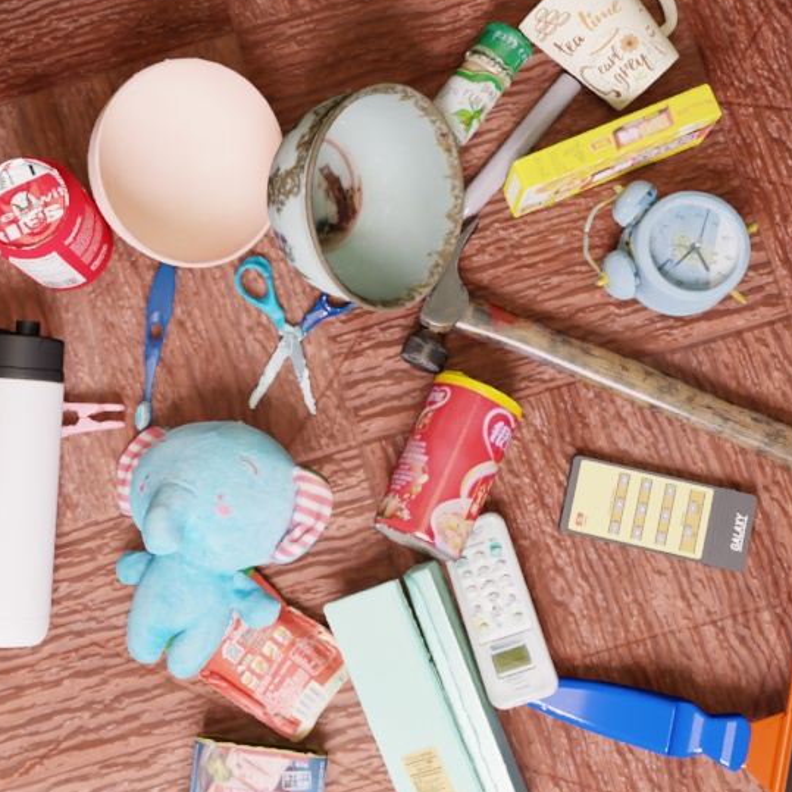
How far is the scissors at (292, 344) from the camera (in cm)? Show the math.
Opposite edges: (253, 255), (253, 408)
Real span parallel to the image plane ≈ 11.5 cm
Apparent span = 408 - 255 = 153 px
Focal length ≈ 1350 px
Depth = focal length · real span / apparent span = 1350 · 11.5 / 153 = 101.5 cm
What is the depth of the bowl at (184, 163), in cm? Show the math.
Opposite edges: (184, 58), (184, 268)
Real span parallel to the image plane ≈ 15.4 cm
Apparent span = 268 - 58 = 210 px
Depth = focal length · real span / apparent span = 1350 · 15.4 / 210 = 99.0 cm
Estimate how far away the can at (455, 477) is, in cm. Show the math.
Opposite edges: (482, 383), (413, 549)
Real span parallel to the image plane ≈ 12.8 cm
Apparent span = √((482 - 413)² + (549 - 383)²) = 180 px
Depth = focal length · real span / apparent span = 1350 · 12.8 / 180 = 96.0 cm
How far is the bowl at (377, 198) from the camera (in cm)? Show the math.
Opposite edges: (374, 84), (374, 311)
Real span parallel to the image plane ≈ 16.3 cm
Apparent span = 311 - 84 = 227 px
Depth = focal length · real span / apparent span = 1350 · 16.3 / 227 = 96.9 cm
